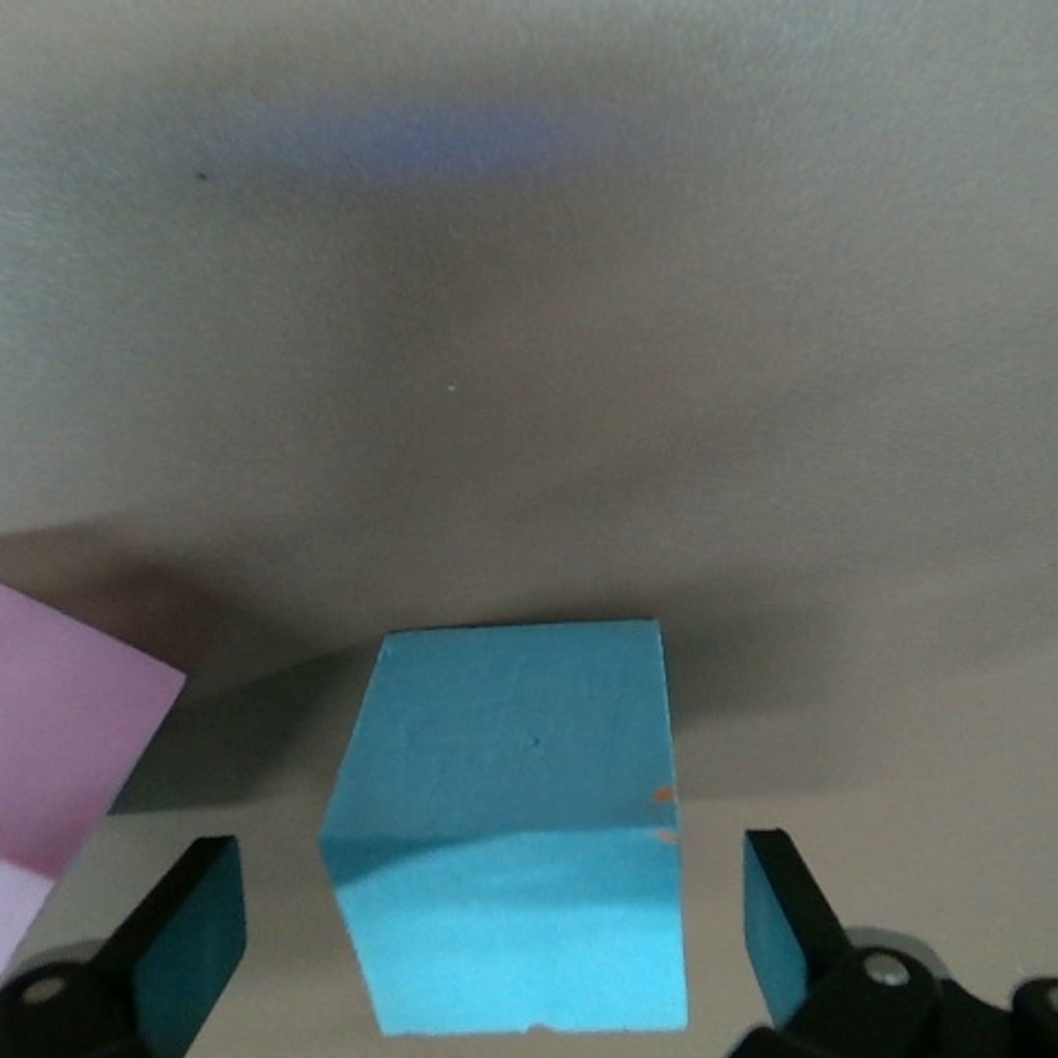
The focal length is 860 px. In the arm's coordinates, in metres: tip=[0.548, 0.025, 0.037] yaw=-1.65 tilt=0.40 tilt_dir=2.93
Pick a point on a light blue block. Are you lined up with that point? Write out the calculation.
Light blue block: at (499, 832)
Where the gripper would land: (495, 842)
Error right in the picture ≈ 0.002 m
Error up in the picture ≈ 0.020 m
Picture right, in the arm's axes = (cos(yaw), sin(yaw)) = (cos(-1.65), sin(-1.65)) = (-0.079, -0.997)
Picture up, in the arm's axes = (-sin(yaw), cos(yaw)) = (0.997, -0.079)
Move = error right · picture right + error up · picture up = 0.002 · (-0.079, -0.997) + 0.020 · (0.997, -0.079) = (0.020, -0.004) m
Target = tip + move = (0.548, 0.025) + (0.020, -0.004) = (0.568, 0.021) m
Distance to move = √(0.020² + (-0.004)²) = 0.02040 m
Lined up (within 0.02 m)? 0.02040 ≥ 0.02, so no
